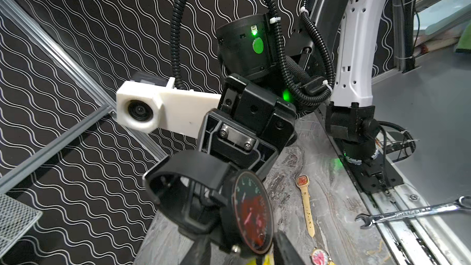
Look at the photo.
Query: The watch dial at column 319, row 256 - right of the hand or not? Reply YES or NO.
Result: YES.
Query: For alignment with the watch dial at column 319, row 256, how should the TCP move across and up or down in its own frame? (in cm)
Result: The gripper should go 14.1 centimeters right and 23.4 centimeters down.
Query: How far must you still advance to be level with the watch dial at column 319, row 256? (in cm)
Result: 14.0 centimeters along the approach axis.
